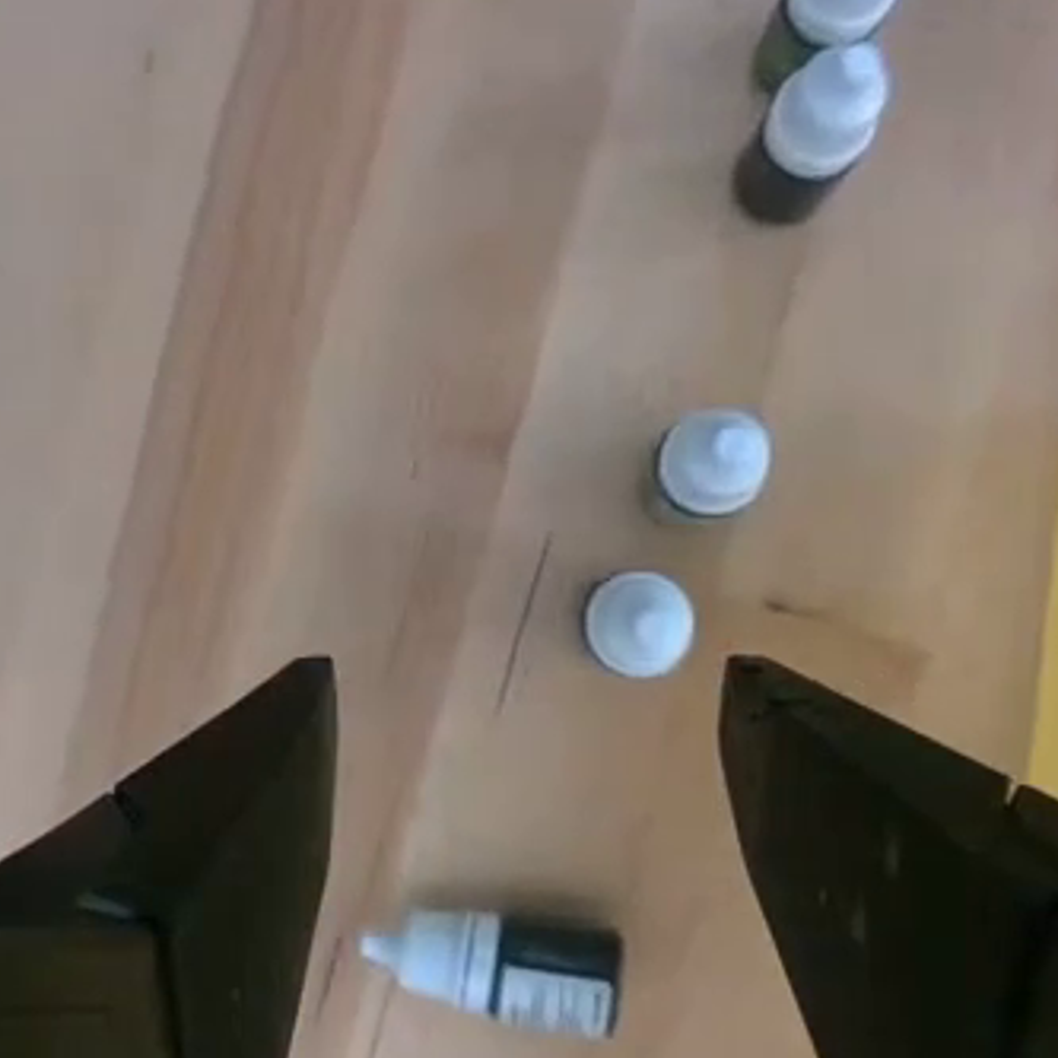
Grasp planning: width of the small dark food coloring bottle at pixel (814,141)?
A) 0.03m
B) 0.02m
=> B
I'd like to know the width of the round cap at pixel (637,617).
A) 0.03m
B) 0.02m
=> B
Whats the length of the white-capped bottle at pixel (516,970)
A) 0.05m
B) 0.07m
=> A
